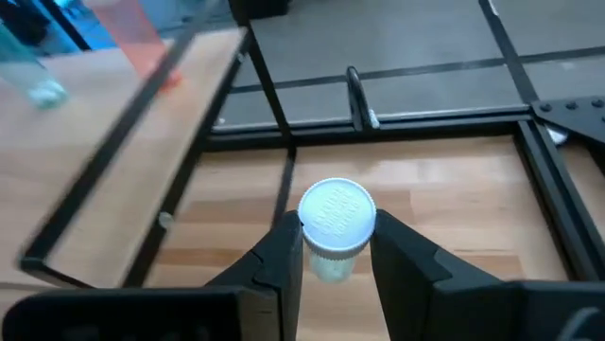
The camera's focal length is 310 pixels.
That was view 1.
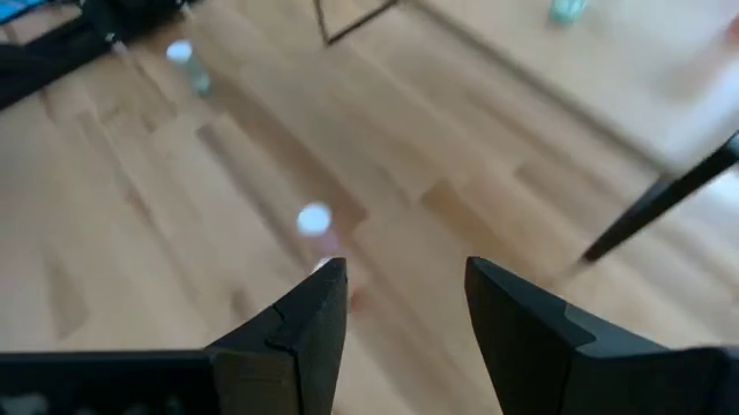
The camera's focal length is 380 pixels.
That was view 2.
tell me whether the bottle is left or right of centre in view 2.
left

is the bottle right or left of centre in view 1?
left

